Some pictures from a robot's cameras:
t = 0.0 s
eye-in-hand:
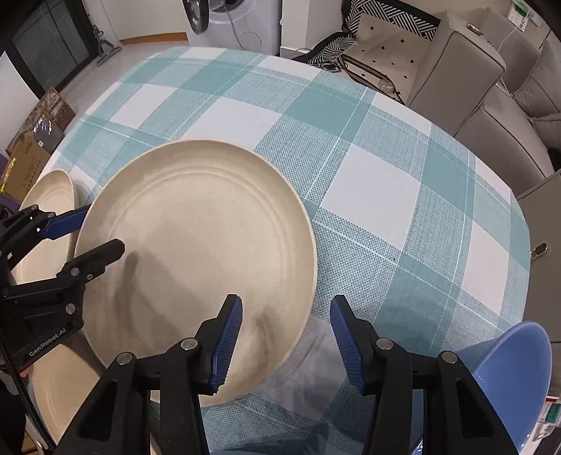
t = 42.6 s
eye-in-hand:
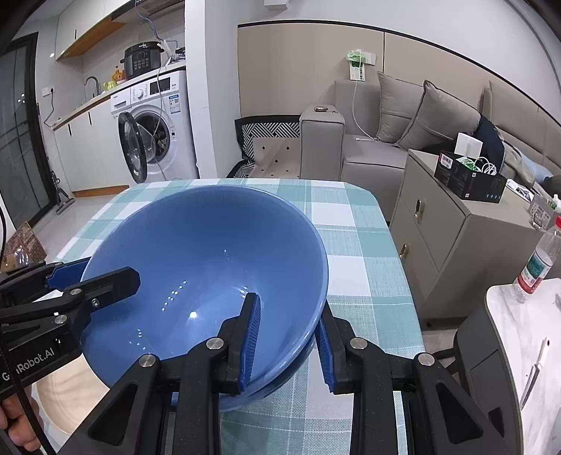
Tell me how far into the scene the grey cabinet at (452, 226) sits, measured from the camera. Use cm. 41.4 cm
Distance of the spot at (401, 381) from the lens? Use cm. 5.7 cm
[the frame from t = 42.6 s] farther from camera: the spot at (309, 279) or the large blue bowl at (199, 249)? the large blue bowl at (199, 249)
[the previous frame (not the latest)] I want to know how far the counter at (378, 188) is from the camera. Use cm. 18.2 cm
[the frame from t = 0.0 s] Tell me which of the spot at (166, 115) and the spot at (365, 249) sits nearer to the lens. the spot at (365, 249)
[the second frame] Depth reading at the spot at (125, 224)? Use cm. 15.5 cm
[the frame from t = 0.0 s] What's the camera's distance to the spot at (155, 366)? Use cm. 6.0 cm
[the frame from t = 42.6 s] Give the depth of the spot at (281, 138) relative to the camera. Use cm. 166.5 cm
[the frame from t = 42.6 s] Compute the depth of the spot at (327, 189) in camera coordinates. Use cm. 49.4 cm
